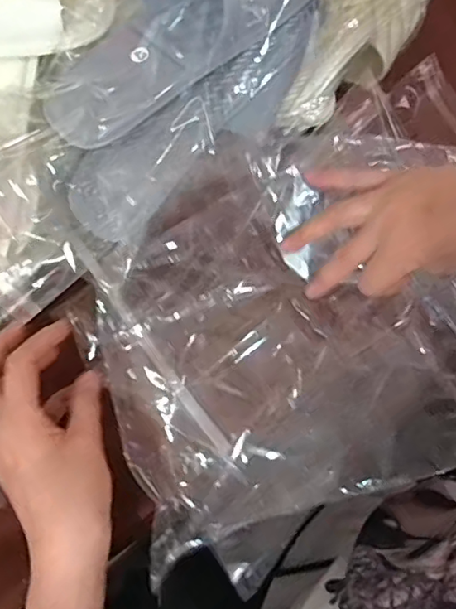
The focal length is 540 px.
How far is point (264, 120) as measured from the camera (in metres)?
0.40

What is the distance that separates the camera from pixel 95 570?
0.979 ft

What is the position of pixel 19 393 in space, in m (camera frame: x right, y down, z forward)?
(-0.121, 0.052, 0.323)

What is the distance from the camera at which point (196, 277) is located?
39.8cm

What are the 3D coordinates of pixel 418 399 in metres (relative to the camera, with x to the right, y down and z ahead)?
(0.131, 0.065, 0.362)

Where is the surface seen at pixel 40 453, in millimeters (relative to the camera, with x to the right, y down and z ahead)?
(-104, 84, 309)

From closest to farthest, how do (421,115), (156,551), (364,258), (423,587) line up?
(423,587) < (156,551) < (364,258) < (421,115)

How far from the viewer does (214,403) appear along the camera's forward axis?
0.39 m

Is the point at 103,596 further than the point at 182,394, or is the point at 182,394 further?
the point at 182,394

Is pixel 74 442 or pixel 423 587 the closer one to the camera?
pixel 423 587

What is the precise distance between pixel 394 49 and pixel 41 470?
440mm

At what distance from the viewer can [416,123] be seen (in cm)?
46.8

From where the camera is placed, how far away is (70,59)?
0.39m

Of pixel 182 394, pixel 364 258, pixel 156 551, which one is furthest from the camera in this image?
pixel 182 394

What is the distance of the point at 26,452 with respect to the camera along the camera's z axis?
0.31 meters

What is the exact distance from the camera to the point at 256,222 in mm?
396

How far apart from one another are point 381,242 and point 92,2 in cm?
28.6

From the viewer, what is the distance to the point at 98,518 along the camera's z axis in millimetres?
309

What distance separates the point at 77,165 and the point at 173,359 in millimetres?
150

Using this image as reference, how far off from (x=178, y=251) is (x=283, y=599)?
296 mm

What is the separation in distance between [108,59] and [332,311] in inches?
9.50

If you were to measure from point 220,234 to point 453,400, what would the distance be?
0.659 ft

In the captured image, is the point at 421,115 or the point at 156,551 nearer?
the point at 156,551
